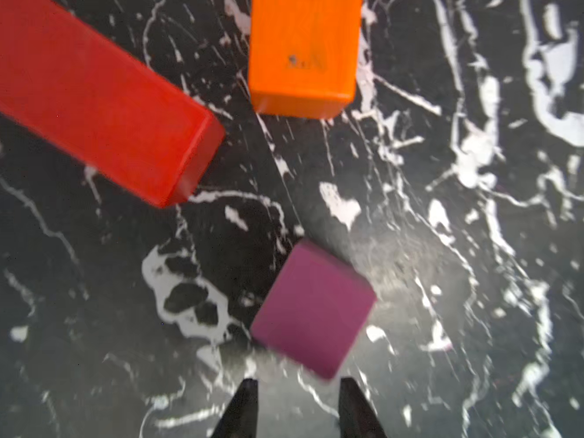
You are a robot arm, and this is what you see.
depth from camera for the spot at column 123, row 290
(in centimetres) About 11.0 cm
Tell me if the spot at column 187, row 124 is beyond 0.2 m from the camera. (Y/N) N
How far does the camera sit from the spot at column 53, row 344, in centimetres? About 11.0 cm
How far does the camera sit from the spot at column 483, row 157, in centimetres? About 11.4 cm
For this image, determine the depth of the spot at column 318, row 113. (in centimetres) About 9.7 cm
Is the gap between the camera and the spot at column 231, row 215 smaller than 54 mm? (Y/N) N
